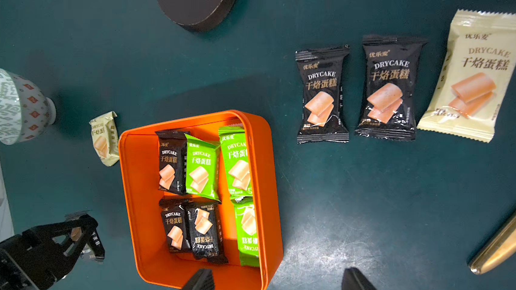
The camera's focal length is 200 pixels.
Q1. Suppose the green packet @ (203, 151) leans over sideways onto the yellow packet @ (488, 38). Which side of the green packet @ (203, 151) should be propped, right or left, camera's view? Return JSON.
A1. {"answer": "right"}

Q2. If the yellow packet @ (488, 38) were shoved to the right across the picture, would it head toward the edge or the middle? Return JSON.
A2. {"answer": "the edge"}

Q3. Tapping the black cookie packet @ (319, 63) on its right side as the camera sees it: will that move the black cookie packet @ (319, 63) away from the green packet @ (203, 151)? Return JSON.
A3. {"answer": "no"}

